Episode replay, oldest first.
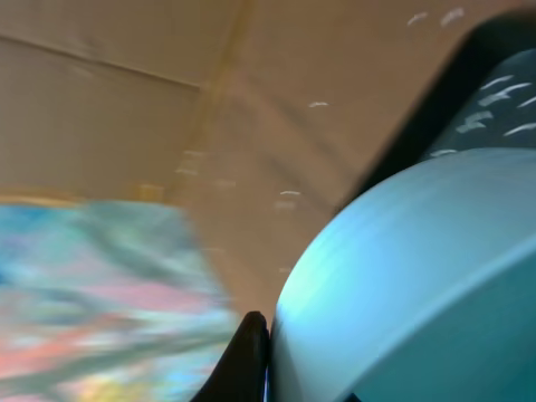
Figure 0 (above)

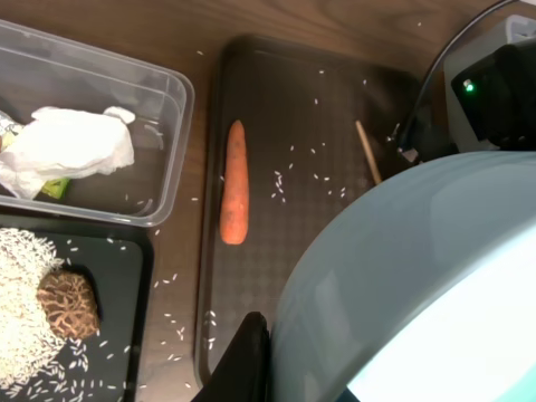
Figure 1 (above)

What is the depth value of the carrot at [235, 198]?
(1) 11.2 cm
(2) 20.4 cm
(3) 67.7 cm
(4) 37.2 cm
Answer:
4
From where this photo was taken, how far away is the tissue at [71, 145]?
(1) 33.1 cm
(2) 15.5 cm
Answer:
1
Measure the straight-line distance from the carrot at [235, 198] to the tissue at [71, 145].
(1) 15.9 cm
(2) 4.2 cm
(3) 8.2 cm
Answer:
1
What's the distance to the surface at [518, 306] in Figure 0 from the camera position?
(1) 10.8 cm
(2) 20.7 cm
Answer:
1
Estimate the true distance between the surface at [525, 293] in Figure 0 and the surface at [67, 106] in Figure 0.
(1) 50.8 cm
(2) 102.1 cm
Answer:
1
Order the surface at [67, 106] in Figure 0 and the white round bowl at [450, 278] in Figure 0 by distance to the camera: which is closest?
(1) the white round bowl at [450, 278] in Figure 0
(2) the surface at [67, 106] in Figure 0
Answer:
1
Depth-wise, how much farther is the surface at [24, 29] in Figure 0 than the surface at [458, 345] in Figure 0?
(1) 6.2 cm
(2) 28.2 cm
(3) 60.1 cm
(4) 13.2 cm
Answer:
2
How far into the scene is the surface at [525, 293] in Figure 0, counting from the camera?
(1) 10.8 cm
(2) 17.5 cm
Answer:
1
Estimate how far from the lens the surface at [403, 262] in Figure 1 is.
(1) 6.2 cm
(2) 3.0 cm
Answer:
1
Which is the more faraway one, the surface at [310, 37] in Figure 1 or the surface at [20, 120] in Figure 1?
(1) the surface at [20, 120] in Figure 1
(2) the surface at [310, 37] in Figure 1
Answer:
2
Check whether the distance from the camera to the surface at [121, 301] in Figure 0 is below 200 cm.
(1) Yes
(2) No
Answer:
1
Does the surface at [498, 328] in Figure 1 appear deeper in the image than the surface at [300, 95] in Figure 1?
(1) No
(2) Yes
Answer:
1
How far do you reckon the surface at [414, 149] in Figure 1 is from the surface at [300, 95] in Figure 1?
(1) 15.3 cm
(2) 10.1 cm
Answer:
1
